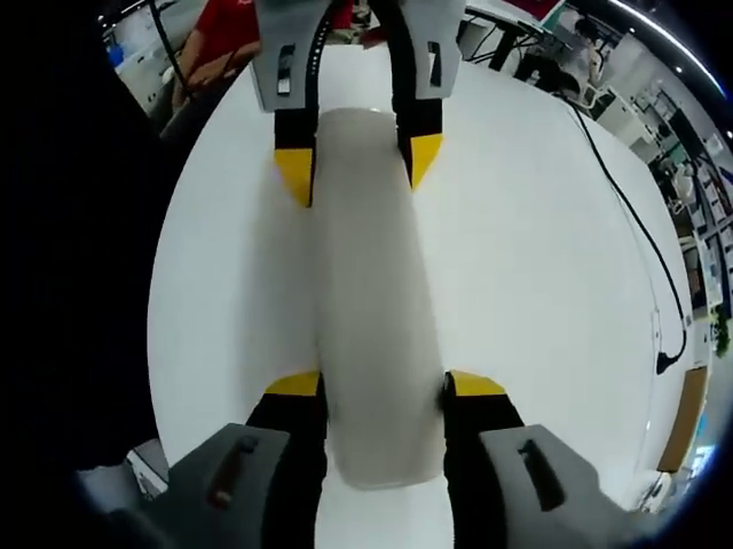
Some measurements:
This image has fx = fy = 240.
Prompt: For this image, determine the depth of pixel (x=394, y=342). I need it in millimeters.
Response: 100 mm

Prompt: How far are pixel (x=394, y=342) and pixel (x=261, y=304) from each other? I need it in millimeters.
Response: 82 mm

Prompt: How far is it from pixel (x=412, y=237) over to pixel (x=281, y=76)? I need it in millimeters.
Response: 104 mm

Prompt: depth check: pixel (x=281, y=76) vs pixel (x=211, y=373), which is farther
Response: pixel (x=211, y=373)

